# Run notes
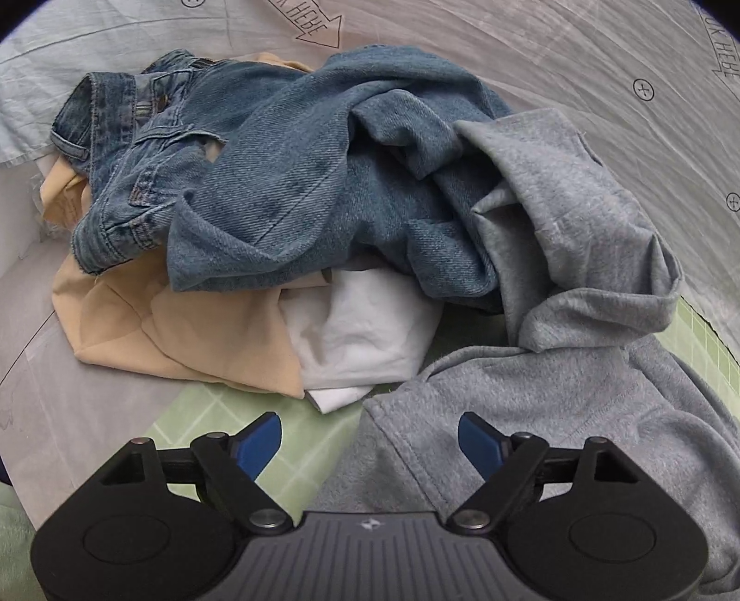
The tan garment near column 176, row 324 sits 0.21 meters from the camera.
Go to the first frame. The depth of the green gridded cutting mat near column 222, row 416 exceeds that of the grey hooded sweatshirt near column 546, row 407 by 0.05 meters.
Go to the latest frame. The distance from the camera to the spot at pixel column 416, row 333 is 0.22 meters.
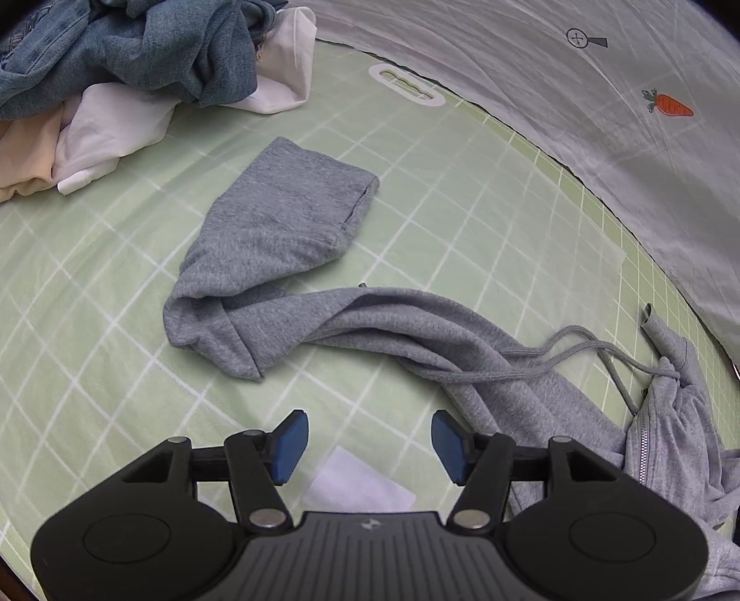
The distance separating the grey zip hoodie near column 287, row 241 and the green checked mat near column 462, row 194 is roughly 0.17 meters.
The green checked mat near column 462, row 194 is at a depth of 0.28 meters.
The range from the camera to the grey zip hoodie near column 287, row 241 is 0.20 meters.
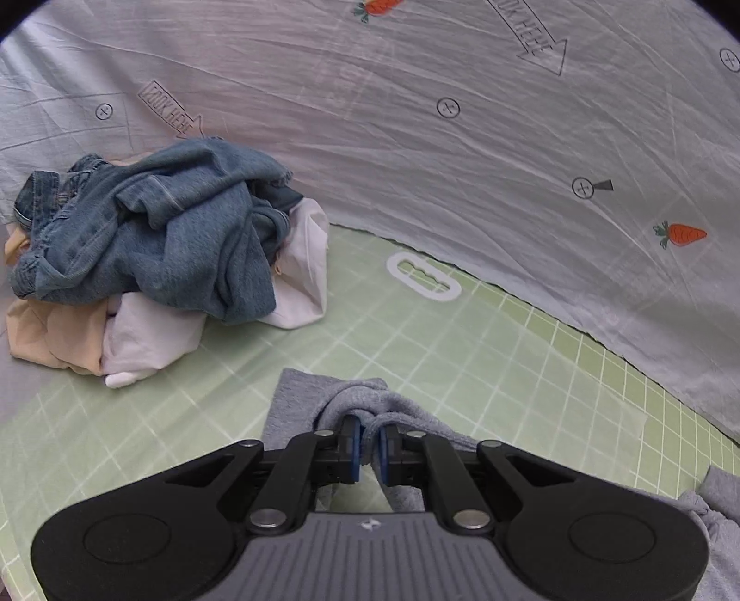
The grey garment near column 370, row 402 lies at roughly 0.14 meters from the camera.
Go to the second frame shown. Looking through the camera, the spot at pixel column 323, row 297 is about 0.19 meters away.
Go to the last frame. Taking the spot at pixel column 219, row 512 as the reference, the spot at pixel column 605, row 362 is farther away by 0.30 meters.
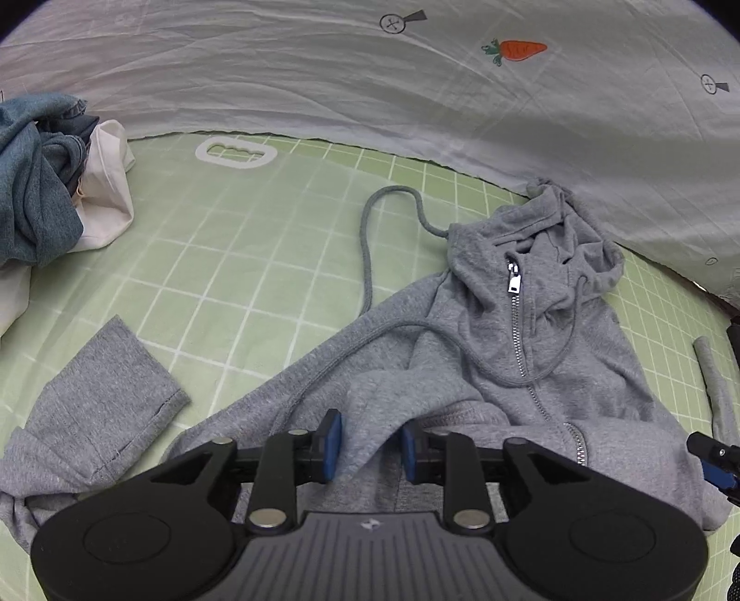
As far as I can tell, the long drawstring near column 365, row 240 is 0.29 meters from the camera.
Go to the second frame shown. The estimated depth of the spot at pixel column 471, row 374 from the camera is 0.20 meters.
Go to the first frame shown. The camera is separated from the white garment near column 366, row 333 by 0.20 meters.
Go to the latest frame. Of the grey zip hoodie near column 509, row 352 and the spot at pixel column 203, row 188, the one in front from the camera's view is the grey zip hoodie near column 509, row 352.
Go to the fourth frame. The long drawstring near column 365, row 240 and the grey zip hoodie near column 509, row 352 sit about 0.15 meters from each other.
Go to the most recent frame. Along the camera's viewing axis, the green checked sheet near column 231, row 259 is 0.26 meters out.
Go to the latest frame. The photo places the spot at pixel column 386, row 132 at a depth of 0.38 meters.
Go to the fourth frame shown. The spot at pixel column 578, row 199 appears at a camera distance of 0.35 meters.
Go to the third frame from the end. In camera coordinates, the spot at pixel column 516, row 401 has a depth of 0.20 meters.
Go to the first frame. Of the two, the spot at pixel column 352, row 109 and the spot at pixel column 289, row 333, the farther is the spot at pixel column 289, row 333.
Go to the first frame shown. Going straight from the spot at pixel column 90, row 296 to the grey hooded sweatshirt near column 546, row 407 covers 0.34 meters.
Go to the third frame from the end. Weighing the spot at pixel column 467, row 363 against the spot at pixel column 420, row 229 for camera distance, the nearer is the spot at pixel column 467, row 363.
